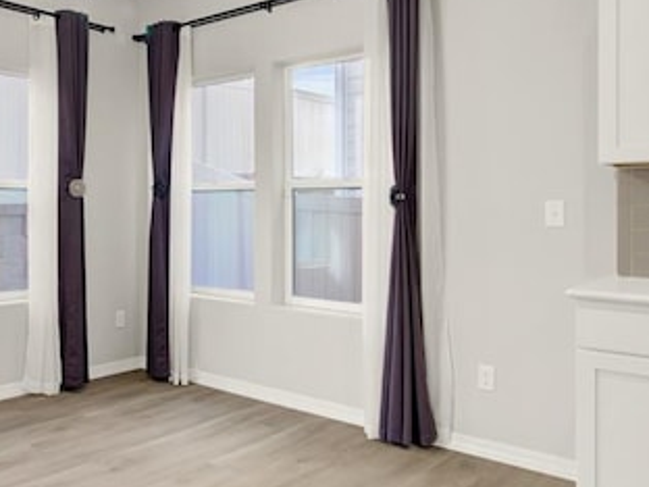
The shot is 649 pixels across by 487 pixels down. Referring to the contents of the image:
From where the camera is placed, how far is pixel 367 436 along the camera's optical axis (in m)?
3.81

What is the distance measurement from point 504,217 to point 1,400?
124 inches

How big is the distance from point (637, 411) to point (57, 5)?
402cm

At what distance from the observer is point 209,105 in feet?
16.0

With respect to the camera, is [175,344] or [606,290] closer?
[606,290]

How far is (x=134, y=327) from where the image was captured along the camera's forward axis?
200 inches

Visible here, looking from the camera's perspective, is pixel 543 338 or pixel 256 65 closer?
pixel 543 338

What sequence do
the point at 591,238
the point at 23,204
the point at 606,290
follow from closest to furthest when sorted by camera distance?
the point at 606,290 < the point at 591,238 < the point at 23,204

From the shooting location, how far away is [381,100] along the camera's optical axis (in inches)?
150

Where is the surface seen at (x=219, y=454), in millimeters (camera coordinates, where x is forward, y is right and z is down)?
(3426, -535, 1063)

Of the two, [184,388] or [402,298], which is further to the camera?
[184,388]

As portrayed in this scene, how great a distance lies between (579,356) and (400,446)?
1.26 metres

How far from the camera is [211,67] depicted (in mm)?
4685

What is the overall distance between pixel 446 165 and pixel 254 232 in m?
1.38

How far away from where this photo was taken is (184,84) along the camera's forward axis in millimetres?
4678

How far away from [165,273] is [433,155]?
2101 millimetres

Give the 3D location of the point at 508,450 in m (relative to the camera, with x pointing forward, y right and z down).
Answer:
(3.58, 0.87, 1.01)

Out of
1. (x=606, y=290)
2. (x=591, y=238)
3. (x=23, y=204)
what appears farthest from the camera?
(x=23, y=204)

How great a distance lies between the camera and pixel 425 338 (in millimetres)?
3748

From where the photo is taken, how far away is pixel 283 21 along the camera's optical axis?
14.2 ft

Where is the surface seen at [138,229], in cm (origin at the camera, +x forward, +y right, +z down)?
(507, -142, -10)

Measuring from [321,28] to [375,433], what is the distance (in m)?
2.35

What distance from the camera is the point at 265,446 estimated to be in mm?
3588
